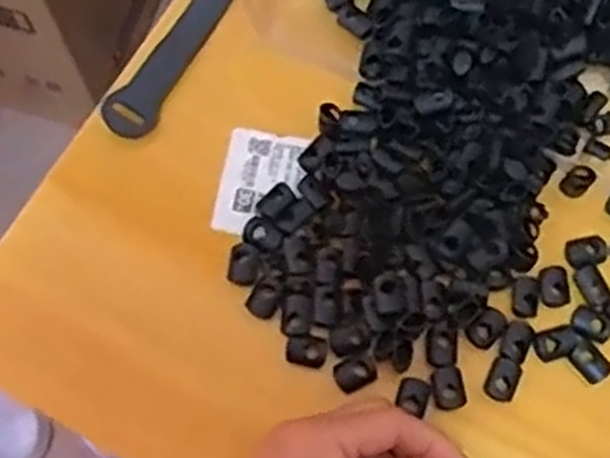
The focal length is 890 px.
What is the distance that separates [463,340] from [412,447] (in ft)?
0.243

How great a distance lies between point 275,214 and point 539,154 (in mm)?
141

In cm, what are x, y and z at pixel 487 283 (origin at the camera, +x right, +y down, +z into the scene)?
(9.3, 2.8, 44.8)

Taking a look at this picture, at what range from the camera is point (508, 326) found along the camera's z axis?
0.441 metres

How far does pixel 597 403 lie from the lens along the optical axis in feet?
1.417

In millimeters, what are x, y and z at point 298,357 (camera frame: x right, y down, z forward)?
(-3, 63, 436)

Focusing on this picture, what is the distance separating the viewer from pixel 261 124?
0.493 m

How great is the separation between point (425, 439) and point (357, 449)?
0.111 ft

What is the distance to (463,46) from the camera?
0.467 m

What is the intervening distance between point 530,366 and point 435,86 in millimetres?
153

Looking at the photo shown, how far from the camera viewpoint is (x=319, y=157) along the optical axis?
0.467m

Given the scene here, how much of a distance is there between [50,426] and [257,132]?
55.8cm

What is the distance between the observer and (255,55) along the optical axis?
0.486 metres

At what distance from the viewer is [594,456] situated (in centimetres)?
42.4

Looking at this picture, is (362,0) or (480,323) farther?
(362,0)

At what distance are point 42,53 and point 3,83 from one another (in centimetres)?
12.2

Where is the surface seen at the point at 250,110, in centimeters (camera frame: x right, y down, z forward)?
(-3.0, -6.5, 49.0)

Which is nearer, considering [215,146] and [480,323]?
[480,323]

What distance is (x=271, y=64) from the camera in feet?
1.603

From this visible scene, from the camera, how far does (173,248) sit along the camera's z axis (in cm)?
48.2
